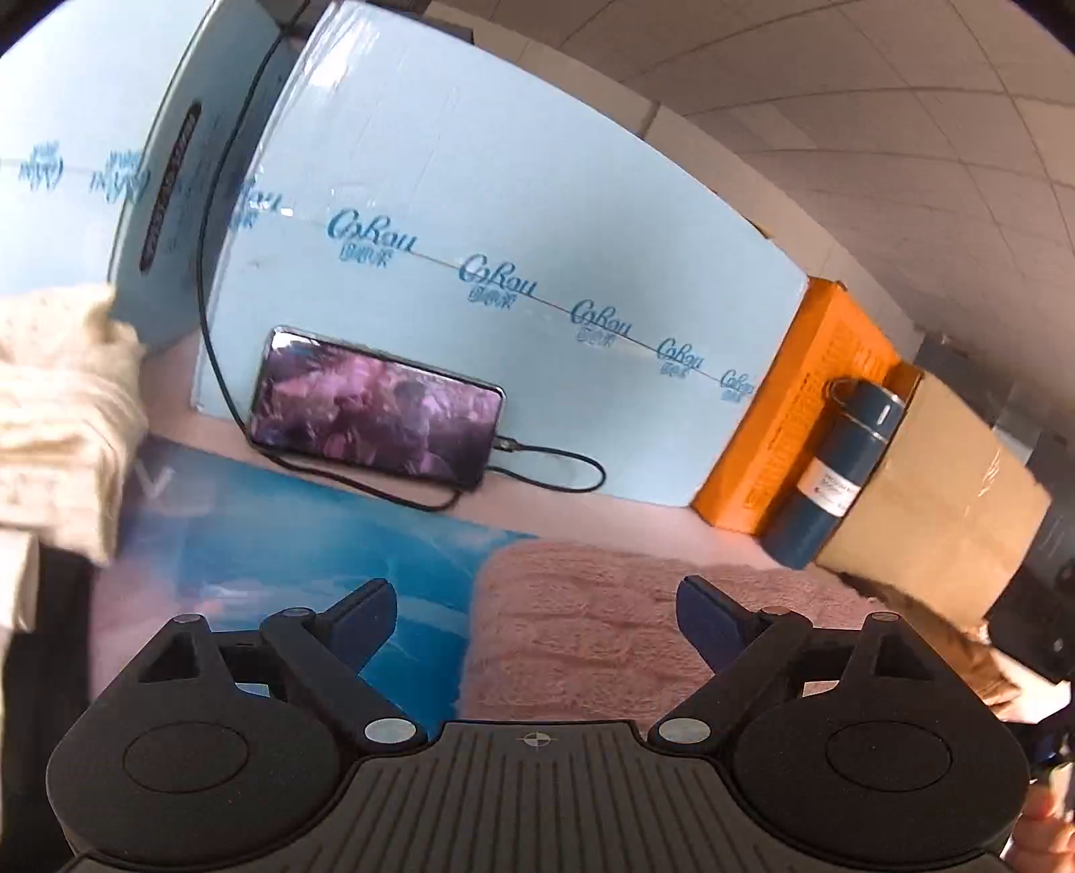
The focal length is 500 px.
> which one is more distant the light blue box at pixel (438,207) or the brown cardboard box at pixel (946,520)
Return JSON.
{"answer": "brown cardboard box"}
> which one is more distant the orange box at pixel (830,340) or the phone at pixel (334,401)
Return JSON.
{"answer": "orange box"}
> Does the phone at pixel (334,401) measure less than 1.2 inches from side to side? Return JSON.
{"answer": false}
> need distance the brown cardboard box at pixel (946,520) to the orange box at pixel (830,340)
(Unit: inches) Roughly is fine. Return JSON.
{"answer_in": 13}
